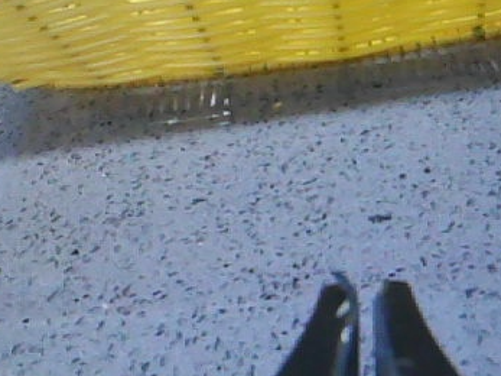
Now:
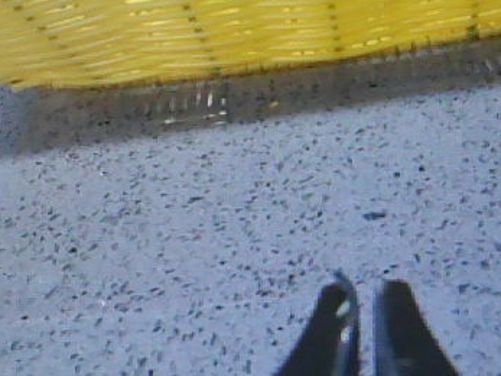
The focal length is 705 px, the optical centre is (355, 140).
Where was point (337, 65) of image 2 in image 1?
[341, 65]
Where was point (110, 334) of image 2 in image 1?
[112, 338]
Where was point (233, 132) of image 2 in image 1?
[236, 133]
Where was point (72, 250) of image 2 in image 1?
[74, 253]
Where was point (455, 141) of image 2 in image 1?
[461, 142]
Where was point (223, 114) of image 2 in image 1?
[226, 115]
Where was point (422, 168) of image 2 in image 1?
[427, 170]
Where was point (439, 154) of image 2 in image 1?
[445, 155]
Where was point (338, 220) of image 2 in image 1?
[343, 222]
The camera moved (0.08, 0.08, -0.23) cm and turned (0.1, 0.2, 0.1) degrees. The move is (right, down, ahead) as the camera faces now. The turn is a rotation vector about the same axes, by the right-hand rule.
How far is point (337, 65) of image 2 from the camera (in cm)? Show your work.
Match in image 1: (341, 65)
Lens distortion: small
With the camera's turn undone = (341, 65) rotated by (-0.1, -0.2, -0.1) degrees = (338, 66)
Shift in x = 338 - 337 = 1 px, too small to triangulate
Depth by eye ≈ 25.9 cm
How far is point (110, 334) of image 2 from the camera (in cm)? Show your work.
Match in image 1: (112, 338)
Lens distortion: small
With the camera's turn undone = (112, 338) rotated by (-0.1, -0.2, -0.1) degrees = (109, 340)
Shift in y = 340 - 334 = 6 px, too small to triangulate
Depth by eye ≈ 17.3 cm
